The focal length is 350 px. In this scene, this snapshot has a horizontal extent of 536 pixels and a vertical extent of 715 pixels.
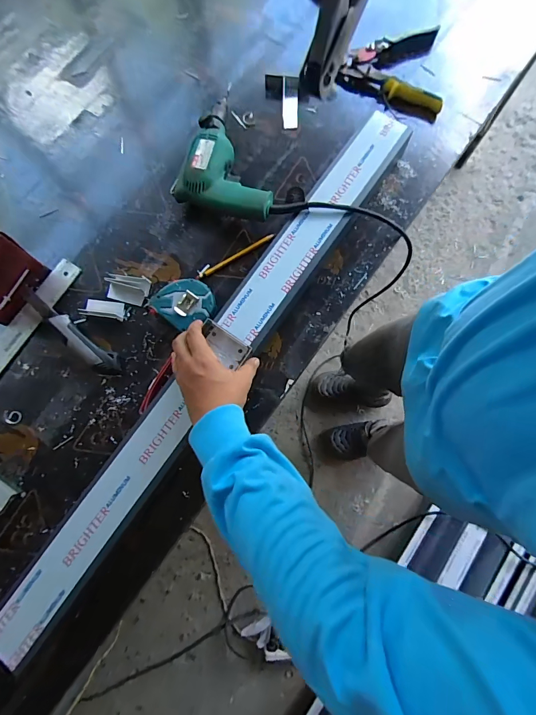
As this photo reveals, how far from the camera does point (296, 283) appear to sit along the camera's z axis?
1.688 feet

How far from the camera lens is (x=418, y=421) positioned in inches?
18.73

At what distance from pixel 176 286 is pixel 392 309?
103.0 cm

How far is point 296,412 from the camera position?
1277mm

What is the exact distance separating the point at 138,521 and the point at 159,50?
2.670 feet

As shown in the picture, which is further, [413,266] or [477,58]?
[413,266]

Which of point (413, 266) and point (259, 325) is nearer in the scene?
point (259, 325)

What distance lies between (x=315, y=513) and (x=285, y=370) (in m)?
0.246

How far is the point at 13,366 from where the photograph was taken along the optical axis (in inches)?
21.16

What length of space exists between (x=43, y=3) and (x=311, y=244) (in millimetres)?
741

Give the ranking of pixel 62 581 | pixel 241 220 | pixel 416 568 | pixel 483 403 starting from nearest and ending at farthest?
pixel 483 403 → pixel 62 581 → pixel 241 220 → pixel 416 568

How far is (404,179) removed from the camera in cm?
58.8

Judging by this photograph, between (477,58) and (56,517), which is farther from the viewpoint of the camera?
(477,58)

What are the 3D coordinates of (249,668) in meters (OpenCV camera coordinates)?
(-0.055, 0.941, 1.065)

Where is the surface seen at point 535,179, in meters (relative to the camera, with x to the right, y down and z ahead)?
(1.085, -0.723, 1.425)

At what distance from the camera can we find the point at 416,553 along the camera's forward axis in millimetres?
1057

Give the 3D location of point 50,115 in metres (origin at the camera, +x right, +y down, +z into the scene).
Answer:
(-0.394, -0.439, 0.638)

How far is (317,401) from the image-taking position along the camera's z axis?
1.301 meters

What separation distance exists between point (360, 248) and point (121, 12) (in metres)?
0.661

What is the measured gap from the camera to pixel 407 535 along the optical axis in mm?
1157

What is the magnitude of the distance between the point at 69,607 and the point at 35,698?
6.25 inches

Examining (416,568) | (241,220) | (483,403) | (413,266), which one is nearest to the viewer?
(483,403)

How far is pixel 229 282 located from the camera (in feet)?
1.833
